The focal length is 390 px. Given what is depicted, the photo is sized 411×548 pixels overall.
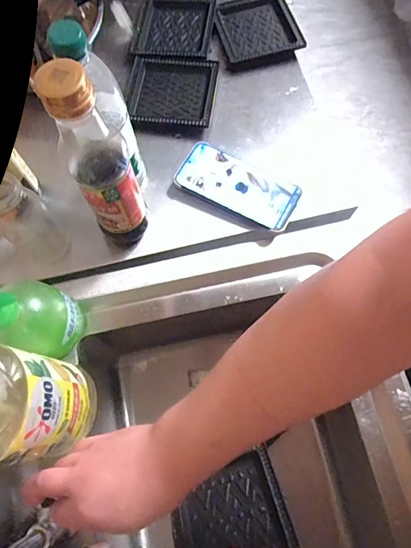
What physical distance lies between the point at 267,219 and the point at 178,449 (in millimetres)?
323

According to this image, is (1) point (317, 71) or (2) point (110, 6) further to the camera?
(1) point (317, 71)

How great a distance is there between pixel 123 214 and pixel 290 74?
393 mm

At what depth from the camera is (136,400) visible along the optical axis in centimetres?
67.0

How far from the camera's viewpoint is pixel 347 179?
166.7 cm

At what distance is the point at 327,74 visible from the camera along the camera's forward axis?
1.901m

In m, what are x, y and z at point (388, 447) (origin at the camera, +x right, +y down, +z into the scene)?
(0.211, 0.200, 0.453)

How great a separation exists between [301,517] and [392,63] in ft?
6.562

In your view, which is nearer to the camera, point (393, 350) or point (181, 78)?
point (393, 350)

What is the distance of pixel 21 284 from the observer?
0.432m

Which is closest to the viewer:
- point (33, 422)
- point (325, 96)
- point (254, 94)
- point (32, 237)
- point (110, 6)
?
point (33, 422)

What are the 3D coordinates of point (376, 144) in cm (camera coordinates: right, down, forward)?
(74.3, -56.1, 171.1)

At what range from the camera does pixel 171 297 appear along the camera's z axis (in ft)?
1.741

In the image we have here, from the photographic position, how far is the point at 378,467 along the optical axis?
447mm

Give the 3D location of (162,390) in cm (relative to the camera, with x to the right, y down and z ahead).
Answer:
(-7.4, 20.3, 68.5)

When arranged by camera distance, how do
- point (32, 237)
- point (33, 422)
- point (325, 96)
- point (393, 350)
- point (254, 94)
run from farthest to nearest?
point (325, 96), point (254, 94), point (32, 237), point (33, 422), point (393, 350)

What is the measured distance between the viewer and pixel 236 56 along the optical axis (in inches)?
25.66

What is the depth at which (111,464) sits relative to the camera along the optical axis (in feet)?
1.093

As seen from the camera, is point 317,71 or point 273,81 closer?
point 273,81

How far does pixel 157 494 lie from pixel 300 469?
0.455 metres

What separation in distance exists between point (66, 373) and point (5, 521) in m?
0.182

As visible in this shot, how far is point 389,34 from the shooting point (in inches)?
75.71

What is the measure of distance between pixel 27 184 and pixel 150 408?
1.332 ft
